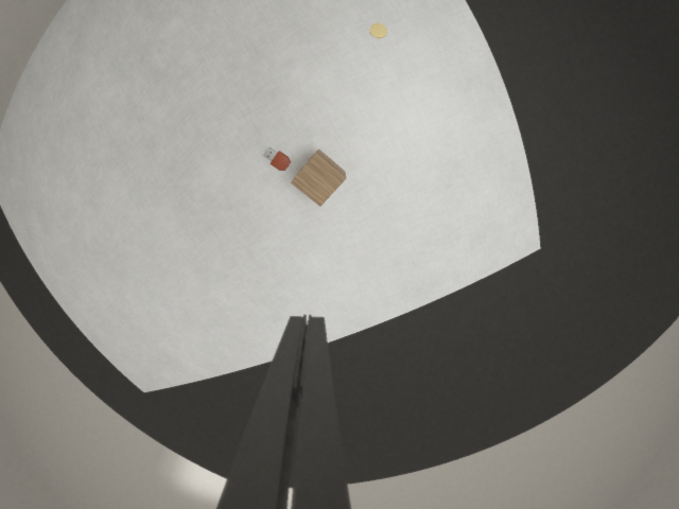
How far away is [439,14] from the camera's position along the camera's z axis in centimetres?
20.6

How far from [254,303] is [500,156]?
39.2cm

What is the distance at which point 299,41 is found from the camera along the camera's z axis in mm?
227

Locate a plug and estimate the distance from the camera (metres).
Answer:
(277,159), 0.284 metres

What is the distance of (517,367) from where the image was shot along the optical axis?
1925 mm

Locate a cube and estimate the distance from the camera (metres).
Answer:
(319,177), 0.263 metres

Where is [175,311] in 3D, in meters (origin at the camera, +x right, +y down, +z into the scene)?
(-0.277, 0.096, 0.400)

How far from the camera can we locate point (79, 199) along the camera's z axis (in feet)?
0.982

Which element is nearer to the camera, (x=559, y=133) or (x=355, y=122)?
(x=355, y=122)

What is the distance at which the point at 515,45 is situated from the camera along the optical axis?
0.843 metres

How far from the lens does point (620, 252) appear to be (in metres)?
1.380

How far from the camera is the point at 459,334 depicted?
1.676m

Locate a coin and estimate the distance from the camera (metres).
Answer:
(378, 31), 0.219 metres

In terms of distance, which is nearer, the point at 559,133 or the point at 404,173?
the point at 404,173

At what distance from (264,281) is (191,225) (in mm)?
128

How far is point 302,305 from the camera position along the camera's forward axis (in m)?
0.389

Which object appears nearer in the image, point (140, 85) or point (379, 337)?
point (140, 85)

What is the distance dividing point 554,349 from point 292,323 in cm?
277.4

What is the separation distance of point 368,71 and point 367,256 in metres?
0.222

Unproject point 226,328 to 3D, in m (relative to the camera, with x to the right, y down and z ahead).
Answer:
(-0.186, 0.121, 0.414)
